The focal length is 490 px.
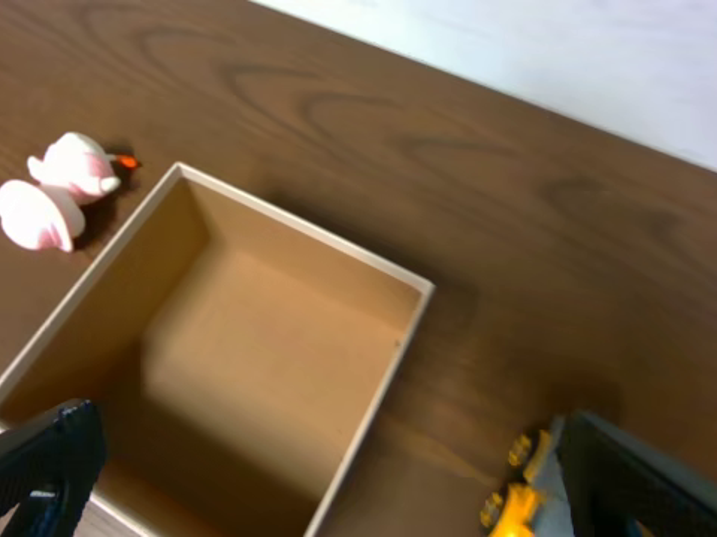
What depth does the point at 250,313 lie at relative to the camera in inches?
14.83

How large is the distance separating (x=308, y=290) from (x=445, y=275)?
11.2 centimetres

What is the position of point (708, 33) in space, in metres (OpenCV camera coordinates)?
(0.249, -0.168, 0.359)

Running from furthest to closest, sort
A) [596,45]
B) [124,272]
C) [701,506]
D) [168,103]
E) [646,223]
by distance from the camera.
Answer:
[168,103] > [646,223] > [596,45] > [124,272] > [701,506]

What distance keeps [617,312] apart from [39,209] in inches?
17.69

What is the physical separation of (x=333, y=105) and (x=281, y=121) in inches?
2.11

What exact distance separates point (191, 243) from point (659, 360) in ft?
1.205

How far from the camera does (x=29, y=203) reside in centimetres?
34.3

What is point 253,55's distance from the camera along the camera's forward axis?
0.490m

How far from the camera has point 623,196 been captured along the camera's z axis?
17.22 inches

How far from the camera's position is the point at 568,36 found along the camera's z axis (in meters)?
0.404

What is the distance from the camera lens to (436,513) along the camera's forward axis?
325mm

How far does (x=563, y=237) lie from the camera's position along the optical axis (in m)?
0.418

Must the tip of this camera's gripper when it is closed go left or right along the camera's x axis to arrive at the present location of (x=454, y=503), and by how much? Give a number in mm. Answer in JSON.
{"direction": "right", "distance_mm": 70}

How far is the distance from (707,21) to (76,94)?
535mm

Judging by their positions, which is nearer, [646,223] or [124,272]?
[124,272]

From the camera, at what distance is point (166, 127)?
1.473ft

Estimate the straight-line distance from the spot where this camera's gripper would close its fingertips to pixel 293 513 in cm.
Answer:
26.2

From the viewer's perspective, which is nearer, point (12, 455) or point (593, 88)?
point (12, 455)

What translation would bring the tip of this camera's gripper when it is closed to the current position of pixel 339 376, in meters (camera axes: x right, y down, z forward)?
(-0.008, 0.046, 0.266)

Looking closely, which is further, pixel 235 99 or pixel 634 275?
pixel 235 99

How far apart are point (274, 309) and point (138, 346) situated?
0.107 metres

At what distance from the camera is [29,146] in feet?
1.423

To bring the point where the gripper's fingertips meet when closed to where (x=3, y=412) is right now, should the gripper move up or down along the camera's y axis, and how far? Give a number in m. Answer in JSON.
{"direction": "down", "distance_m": 0.047}

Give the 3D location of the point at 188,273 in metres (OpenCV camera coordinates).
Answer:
(-0.139, 0.004, 0.388)

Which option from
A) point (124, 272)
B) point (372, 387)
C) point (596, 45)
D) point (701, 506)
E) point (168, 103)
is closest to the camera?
point (701, 506)

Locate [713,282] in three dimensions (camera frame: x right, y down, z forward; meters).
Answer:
(0.285, 0.011, 0.407)
